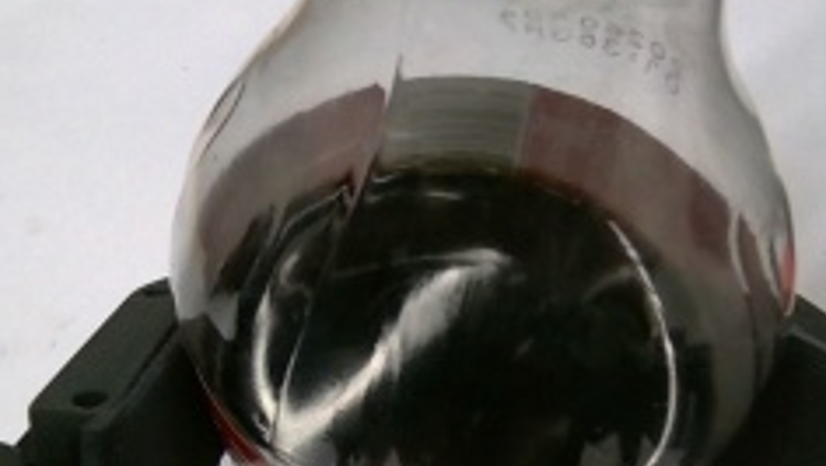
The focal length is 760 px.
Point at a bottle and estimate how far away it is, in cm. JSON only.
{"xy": [481, 271], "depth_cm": 6.7}
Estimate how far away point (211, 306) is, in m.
0.078
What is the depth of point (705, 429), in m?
0.076
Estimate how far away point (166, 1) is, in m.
0.329
